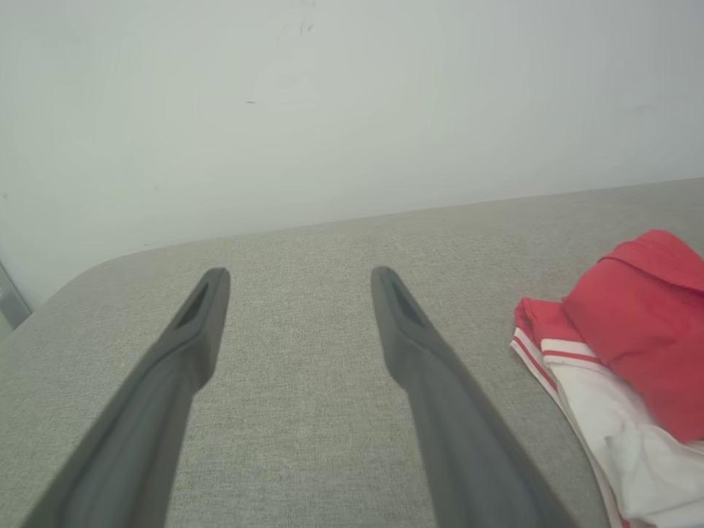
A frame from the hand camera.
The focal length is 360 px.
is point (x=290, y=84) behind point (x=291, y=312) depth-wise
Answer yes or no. yes
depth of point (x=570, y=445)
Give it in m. 0.209
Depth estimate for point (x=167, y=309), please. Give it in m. 0.347
